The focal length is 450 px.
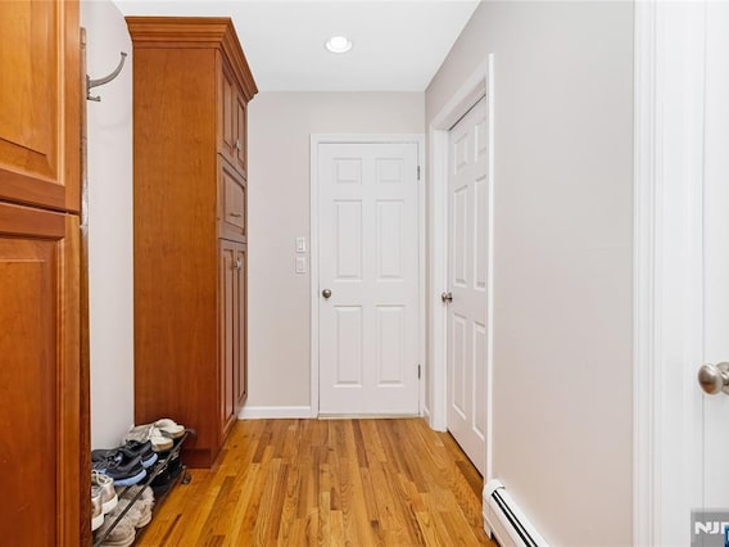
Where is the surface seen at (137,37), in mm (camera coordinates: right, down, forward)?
(-1121, -1165, 2194)

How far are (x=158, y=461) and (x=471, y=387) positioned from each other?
156 centimetres

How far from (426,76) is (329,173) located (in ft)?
2.96

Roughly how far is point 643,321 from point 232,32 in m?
2.25

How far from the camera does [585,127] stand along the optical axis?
119 centimetres

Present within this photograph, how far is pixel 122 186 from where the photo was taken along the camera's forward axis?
2.12 m

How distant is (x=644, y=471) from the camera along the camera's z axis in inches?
38.0

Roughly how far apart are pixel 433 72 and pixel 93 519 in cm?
281

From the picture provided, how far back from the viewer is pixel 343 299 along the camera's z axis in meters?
3.15

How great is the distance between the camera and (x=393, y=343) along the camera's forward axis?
125 inches

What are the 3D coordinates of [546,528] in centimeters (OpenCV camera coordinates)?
(58, 81, 142)

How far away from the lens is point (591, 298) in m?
1.18

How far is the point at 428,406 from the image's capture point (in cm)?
305

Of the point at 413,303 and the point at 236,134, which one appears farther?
the point at 413,303

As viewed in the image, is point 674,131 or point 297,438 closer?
point 674,131

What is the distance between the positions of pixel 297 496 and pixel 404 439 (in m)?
0.89

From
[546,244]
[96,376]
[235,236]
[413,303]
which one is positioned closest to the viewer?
[546,244]

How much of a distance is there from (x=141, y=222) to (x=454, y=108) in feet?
5.74

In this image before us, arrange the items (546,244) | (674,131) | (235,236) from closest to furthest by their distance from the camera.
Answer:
(674,131) → (546,244) → (235,236)

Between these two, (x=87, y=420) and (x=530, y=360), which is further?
(x=530, y=360)

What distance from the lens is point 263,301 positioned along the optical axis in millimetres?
3101

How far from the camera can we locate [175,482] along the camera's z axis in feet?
6.81

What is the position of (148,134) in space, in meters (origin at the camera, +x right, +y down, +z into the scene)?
(-1.08, -0.70, 2.22)
